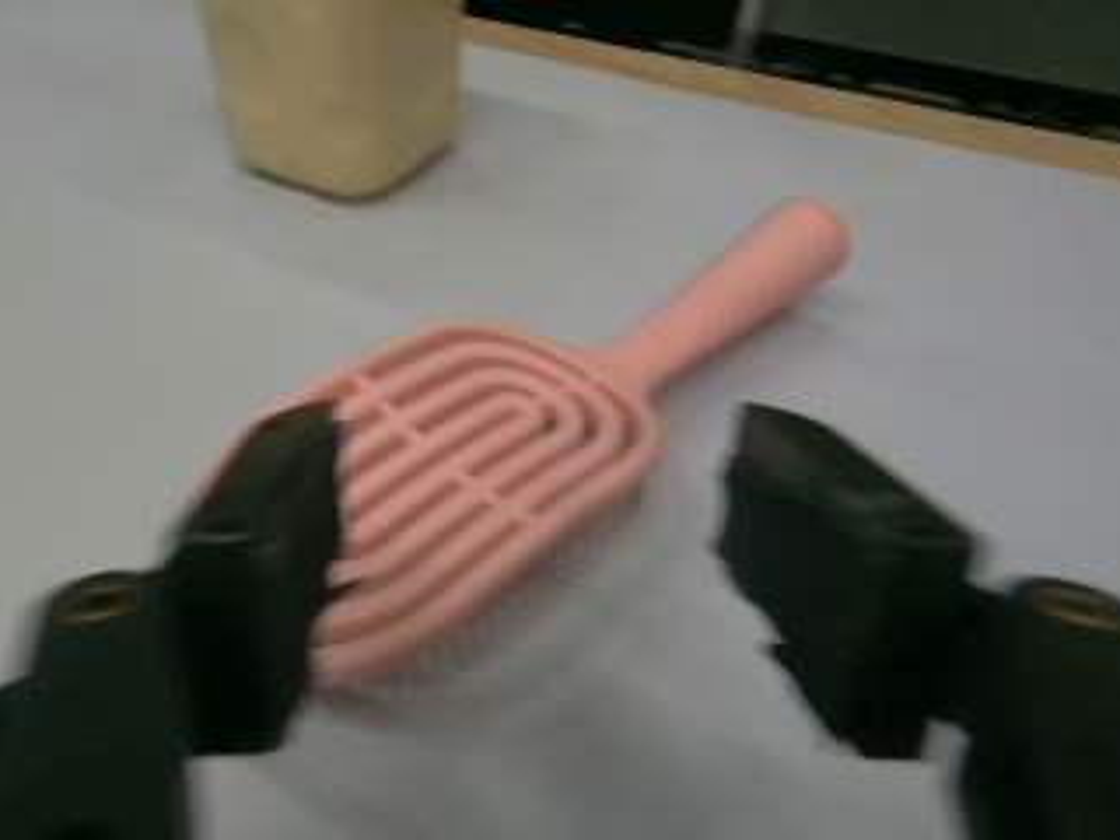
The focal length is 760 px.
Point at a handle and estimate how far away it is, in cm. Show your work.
Position in the image: (785, 253)
Edges: (703, 268), (746, 332)
Span in pixels = √((746 − 703)² + (332 − 268)²) = 77 px
Actual span ≈ 2.4 cm
Depth = focal length × actual span / span in pixels = 760 × 2.4 / 77 = 23.7 cm
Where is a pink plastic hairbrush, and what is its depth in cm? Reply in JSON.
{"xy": [498, 418], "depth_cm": 19.0}
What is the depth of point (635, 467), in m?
0.176
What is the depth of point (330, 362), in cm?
24.6
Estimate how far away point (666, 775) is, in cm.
15.8
